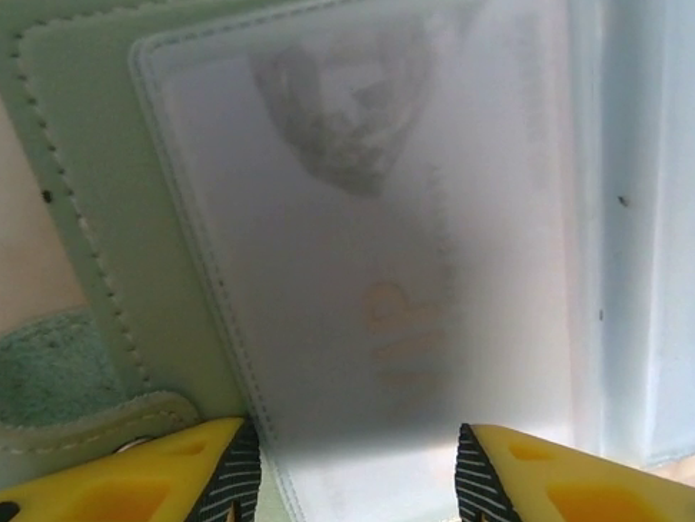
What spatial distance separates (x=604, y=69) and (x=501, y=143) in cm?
1.8

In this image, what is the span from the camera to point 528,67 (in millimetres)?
76

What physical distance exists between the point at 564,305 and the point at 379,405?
3.5 cm

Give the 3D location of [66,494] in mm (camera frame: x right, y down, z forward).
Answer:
(-33, 28, 68)

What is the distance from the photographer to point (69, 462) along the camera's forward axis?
0.246 feet

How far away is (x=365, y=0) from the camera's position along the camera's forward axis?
6.9cm

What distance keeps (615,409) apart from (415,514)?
42 mm

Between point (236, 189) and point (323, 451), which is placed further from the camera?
point (323, 451)

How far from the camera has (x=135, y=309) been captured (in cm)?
7.8

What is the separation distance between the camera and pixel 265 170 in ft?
0.240

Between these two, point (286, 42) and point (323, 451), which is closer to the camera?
point (286, 42)

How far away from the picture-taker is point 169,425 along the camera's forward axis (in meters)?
0.081

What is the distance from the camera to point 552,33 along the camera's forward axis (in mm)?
75

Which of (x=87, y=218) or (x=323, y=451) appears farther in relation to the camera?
(x=323, y=451)

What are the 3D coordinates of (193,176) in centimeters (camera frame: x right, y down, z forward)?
(-2.0, -1.1, 7.2)

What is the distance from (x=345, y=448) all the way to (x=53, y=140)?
63mm

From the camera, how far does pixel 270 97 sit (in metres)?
0.070

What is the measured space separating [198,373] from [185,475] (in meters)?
0.015

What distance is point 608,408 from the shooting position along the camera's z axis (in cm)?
10.5

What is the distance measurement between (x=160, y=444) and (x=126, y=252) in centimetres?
2.8

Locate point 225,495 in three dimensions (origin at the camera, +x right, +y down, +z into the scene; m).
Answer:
(-0.016, 0.031, 0.075)
